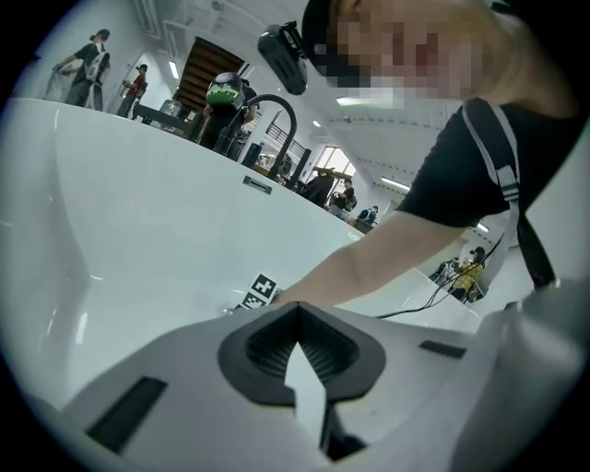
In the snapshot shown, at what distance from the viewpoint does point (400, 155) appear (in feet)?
9.31

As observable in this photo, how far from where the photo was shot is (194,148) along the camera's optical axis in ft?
0.98

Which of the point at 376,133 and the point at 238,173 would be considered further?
the point at 376,133

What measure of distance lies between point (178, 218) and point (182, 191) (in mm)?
81

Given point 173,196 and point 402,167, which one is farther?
point 402,167

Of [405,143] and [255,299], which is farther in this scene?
[405,143]

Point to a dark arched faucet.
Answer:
(292, 123)

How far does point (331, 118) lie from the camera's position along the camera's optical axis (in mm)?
3011

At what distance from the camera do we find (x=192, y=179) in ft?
1.06

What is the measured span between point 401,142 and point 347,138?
1767mm

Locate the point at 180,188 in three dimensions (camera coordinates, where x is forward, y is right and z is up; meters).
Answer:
(0.309, -0.324, 0.129)

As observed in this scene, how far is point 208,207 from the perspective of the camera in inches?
15.26

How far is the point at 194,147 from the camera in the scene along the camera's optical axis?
29.8 centimetres

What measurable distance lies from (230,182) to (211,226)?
0.16 meters

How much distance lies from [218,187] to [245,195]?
9.4cm

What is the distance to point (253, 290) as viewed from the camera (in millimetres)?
340

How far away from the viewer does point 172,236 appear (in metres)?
0.34

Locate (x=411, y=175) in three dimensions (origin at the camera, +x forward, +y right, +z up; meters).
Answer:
(3.193, 3.332, 1.724)
